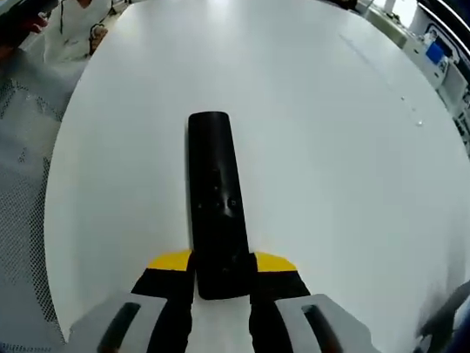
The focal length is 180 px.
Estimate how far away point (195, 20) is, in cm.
29.7
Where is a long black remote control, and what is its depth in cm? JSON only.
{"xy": [220, 240], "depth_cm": 11.0}
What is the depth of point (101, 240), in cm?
12.5
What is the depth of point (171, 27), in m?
0.28
